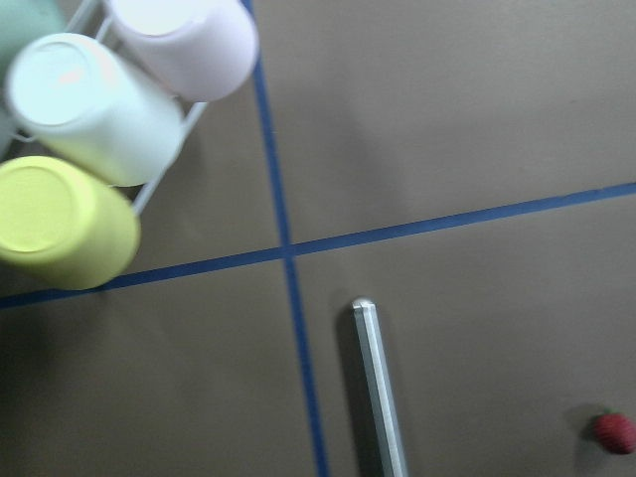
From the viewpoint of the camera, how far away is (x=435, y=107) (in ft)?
1.279

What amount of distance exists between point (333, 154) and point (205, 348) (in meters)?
0.193

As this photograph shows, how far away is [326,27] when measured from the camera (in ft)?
1.292

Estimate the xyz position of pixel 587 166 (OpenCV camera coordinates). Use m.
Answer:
(0.226, -0.063, 0.387)

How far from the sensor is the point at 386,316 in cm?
38.1

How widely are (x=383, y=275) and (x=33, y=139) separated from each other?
31.4cm

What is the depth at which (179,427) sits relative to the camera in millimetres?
377

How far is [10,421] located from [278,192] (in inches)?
11.42

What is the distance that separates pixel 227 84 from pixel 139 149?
0.238 ft

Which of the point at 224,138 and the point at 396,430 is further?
the point at 224,138

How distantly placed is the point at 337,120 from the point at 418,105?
0.070 meters

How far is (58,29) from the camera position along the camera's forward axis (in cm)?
31.0

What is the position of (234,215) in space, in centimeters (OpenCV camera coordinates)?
(-7.1, -2.2, 38.6)

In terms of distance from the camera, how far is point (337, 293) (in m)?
0.382

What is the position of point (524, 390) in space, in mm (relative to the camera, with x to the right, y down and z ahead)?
(168, 122, 377)

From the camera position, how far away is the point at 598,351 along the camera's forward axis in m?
0.379

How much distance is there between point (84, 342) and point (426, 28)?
1.277ft

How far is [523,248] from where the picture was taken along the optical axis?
1.258ft

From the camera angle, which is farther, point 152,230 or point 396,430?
point 152,230

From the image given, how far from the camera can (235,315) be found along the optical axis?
381 millimetres
